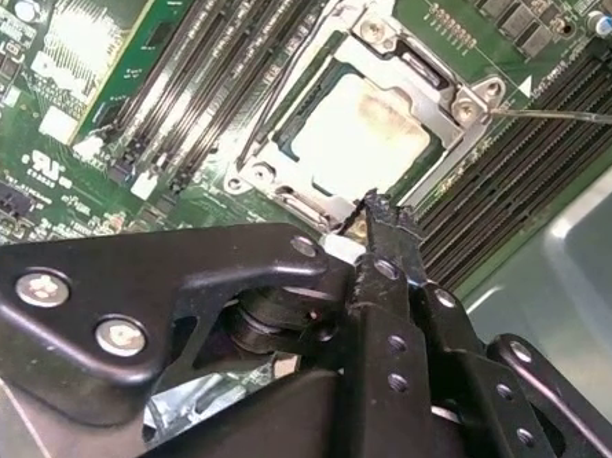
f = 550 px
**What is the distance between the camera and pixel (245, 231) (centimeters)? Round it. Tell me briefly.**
The range from the camera to pixel (245, 231) is 11 cm.

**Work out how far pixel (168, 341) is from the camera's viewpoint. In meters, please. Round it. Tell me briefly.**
Pixel (168, 341) appears at a camera distance of 0.07 m.

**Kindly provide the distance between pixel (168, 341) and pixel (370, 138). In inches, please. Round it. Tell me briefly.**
Measured point to point, pixel (168, 341) and pixel (370, 138) are 6 in apart.

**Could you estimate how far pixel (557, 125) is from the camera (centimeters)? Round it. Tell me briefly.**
Pixel (557, 125) is at a depth of 21 cm.

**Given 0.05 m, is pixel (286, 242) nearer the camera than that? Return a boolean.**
false

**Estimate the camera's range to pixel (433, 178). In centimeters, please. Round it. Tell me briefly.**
Seen from the camera, pixel (433, 178) lies at a depth of 22 cm.

